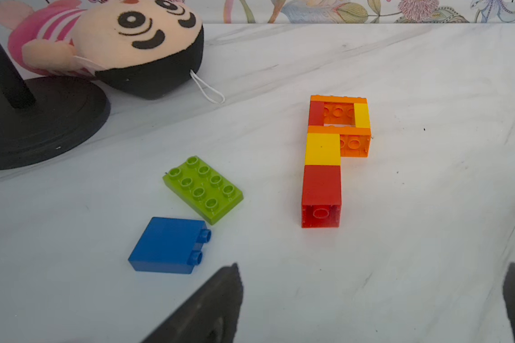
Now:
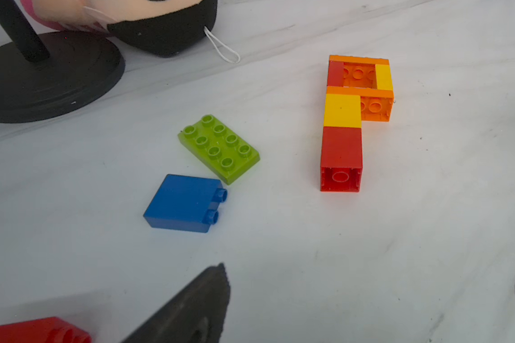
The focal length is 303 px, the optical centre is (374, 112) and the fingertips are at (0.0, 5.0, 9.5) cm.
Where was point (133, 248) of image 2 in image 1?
[116, 294]
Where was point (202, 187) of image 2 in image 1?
[187, 228]
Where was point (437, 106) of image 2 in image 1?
[413, 141]
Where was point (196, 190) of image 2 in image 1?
[180, 232]
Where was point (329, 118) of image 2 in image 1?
[310, 157]
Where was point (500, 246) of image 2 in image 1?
[470, 275]
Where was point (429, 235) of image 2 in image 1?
[405, 266]
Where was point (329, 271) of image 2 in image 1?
[310, 307]
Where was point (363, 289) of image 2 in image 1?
[342, 323]
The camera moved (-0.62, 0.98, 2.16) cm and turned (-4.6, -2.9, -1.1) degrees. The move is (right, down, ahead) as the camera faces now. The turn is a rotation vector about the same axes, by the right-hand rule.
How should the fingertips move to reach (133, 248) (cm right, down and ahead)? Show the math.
In image 1: (116, 294)
Lens distortion: small
With the camera's turn undone = (116, 294) rotated by (4.6, 2.9, 1.1) degrees = (148, 252)
Shift in x = 148 - 133 = 15 px
Pixels from centre = 148 - 374 = -226 px
Depth = (focal length * move right - pixels from centre * move ahead) / shift = (303 * (-0.62) - (-226) * 2.16) / 15 = (-187.86 - (-488.16)) / 15 = 300.3 / 15 = 20.0 cm
Right of the camera: about -15.9 cm
Down from the camera: about 8.5 cm
Offset = (right, down, depth) - fingertips = (-15.9, 8.5, 20.0) - (0.0, 5.0, 9.5) = (-15.9, 3.5, 10.5) cm
Between the fingers? no
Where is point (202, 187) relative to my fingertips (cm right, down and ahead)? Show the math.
In image 1: (187, 228)
Lens distortion: small
With the camera's turn undone = (187, 228) rotated by (4.6, 2.9, 1.1) degrees = (210, 195)
Shift in x = 210 - 202 = 8 px, too small to triangulate
Depth by eye: about 21.6 cm
Right of the camera: about -12.2 cm
Down from the camera: about 5.0 cm
Offset = (right, down, depth) - fingertips = (-12.2, 5.0, 21.6) - (0.0, 5.0, 9.5) = (-12.2, 0.0, 12.1) cm
Between the fingers? no
